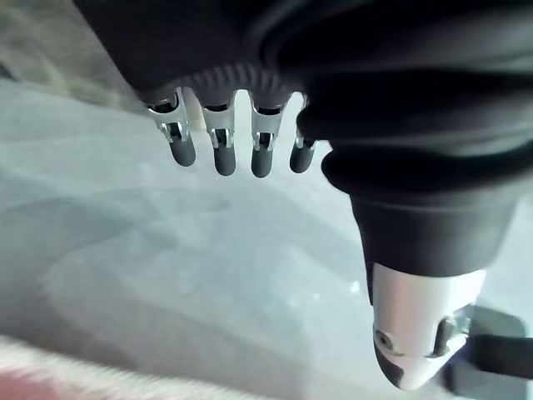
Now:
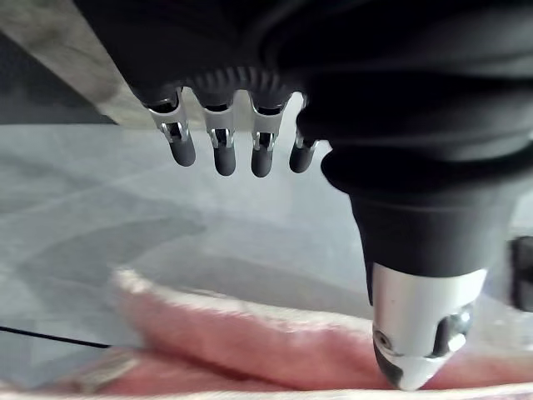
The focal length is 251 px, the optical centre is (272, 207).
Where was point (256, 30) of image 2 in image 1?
on the gripper
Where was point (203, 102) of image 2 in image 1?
on the gripper
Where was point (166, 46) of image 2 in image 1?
on the gripper
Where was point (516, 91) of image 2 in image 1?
on the gripper
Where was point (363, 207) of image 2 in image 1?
on the gripper
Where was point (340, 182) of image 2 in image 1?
on the gripper
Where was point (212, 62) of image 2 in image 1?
on the gripper
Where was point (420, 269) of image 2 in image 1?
on the gripper
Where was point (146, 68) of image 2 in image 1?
on the gripper
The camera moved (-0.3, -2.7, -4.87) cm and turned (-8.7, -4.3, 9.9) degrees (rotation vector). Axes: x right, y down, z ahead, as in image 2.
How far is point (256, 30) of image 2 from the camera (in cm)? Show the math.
Same point in image 1: it moves with the camera, so can't triangulate
Depth ~ 5.5 cm
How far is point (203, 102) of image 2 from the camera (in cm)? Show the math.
Same point in image 1: it moves with the camera, so can't triangulate
Depth ~ 11.1 cm
